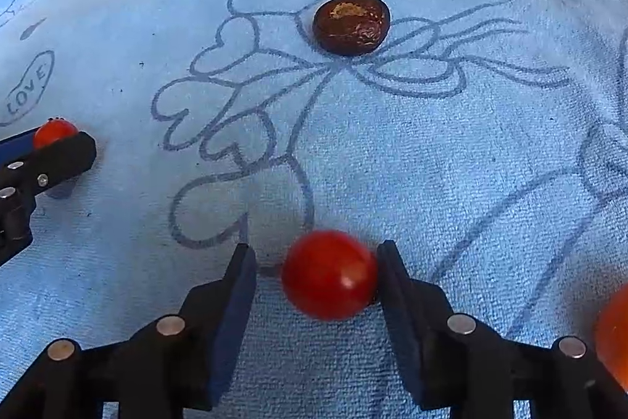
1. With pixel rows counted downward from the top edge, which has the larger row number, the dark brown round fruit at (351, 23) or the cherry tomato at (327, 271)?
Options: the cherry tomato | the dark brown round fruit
the cherry tomato
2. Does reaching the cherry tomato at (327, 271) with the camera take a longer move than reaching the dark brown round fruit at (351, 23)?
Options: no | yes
no
